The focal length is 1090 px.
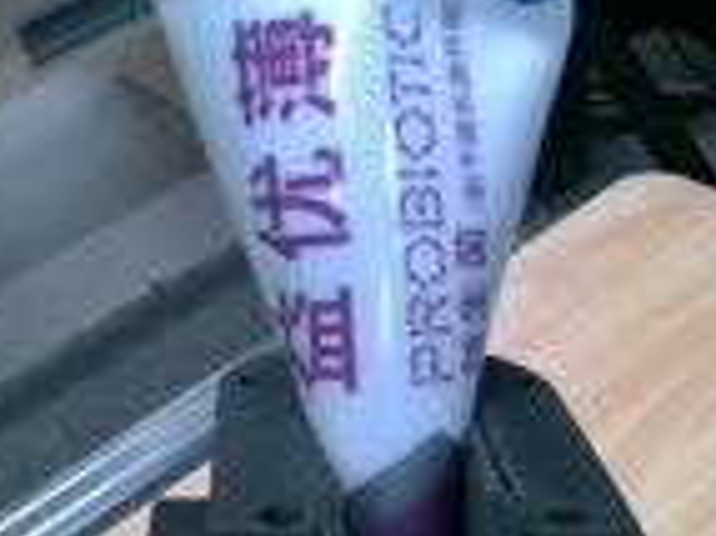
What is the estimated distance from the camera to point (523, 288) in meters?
0.519

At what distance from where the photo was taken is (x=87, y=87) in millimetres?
2122

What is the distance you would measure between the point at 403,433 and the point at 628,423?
1.229 feet

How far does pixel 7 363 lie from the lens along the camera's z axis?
1492 mm

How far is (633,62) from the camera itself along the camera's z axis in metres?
1.493

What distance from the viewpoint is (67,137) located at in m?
1.971

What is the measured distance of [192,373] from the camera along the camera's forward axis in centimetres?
143.9

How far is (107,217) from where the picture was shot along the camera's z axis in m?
1.746

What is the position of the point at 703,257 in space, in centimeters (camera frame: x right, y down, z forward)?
(15.8, -0.3, 52.0)

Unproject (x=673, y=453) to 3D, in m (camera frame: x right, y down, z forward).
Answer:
(0.122, 0.073, 0.429)

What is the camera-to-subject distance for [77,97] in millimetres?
2091

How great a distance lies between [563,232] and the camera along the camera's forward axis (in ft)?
1.805

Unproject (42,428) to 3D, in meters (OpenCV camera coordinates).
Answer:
(-0.414, 0.210, 1.384)
